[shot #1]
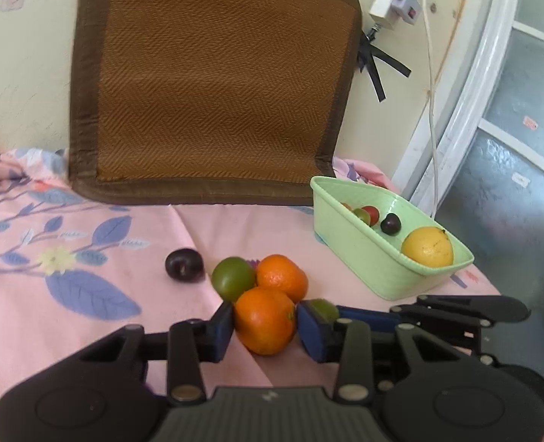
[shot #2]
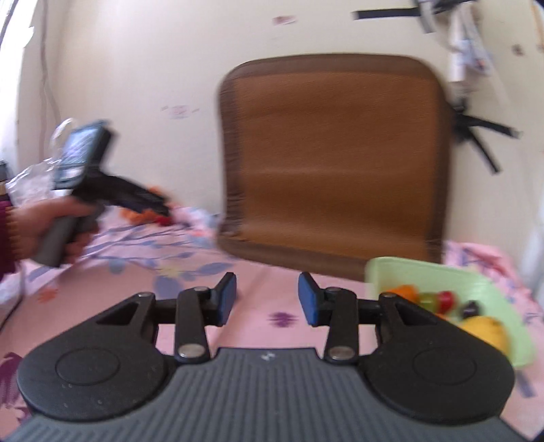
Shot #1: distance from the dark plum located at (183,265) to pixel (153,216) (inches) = 4
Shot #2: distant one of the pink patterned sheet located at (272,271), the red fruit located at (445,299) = pink patterned sheet
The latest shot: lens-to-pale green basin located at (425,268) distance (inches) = 10
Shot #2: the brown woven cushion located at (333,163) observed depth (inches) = 15
